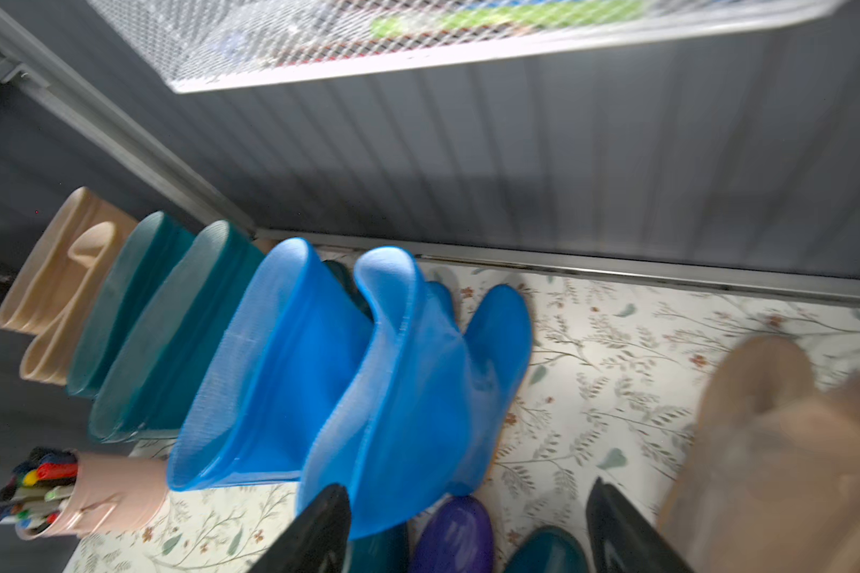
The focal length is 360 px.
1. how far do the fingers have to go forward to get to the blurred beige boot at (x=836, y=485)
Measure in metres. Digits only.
0.041
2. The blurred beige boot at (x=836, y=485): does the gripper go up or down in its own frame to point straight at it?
down
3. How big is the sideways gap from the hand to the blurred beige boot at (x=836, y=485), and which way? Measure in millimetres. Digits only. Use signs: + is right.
152
